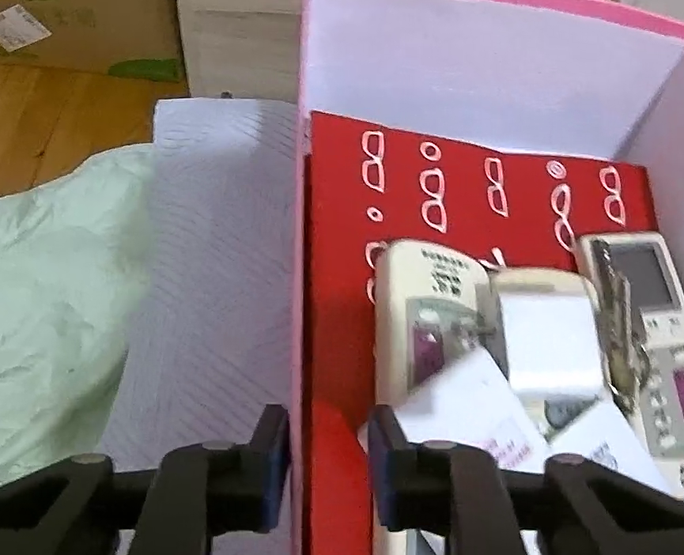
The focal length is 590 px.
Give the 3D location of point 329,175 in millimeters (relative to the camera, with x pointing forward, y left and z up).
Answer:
(266, 6, 46)

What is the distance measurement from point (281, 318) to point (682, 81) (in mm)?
242

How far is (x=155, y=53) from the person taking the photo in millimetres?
765

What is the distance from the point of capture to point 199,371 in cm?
25.0

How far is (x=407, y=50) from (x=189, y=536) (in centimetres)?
25.2

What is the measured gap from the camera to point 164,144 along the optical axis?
340 mm

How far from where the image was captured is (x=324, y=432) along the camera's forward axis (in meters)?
0.212

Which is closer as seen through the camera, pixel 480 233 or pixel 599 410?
pixel 599 410

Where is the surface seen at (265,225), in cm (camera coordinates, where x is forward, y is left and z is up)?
(29.4, 3.8, 2.6)

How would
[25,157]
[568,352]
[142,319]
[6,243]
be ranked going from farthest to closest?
[25,157], [6,243], [142,319], [568,352]

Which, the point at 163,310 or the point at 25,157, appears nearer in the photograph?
the point at 163,310

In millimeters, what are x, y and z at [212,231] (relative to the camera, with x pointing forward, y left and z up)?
(291, 65, 23)

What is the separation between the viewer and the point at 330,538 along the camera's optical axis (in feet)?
0.637

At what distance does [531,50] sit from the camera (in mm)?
267

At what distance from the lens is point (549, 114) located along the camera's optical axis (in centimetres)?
30.2

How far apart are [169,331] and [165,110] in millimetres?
172

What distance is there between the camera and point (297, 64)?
0.685 meters

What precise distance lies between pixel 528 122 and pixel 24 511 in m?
0.303

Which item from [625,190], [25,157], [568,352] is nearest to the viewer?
[568,352]

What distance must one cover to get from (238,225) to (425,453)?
0.211 meters

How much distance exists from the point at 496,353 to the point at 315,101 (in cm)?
15.7

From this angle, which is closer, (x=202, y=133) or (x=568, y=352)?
(x=568, y=352)

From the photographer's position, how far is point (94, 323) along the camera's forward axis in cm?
60.9
